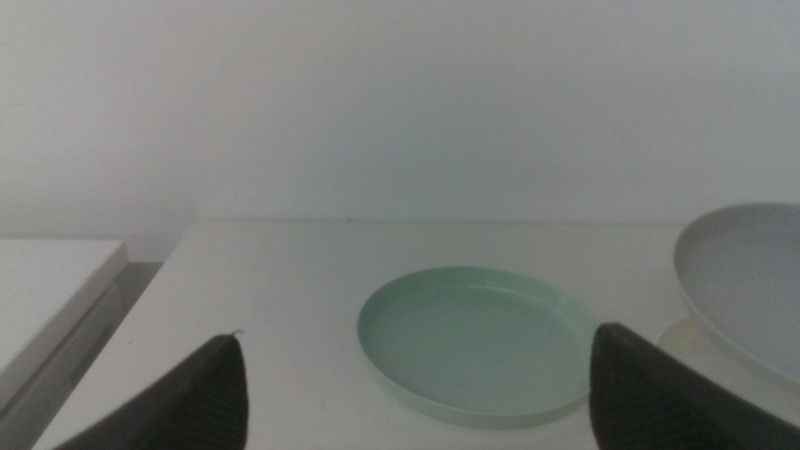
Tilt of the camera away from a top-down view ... 65 degrees
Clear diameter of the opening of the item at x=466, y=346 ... 17.6 cm
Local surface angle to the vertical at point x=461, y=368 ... 90 degrees
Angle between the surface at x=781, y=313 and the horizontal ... 4 degrees
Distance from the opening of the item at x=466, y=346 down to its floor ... 1.5 cm
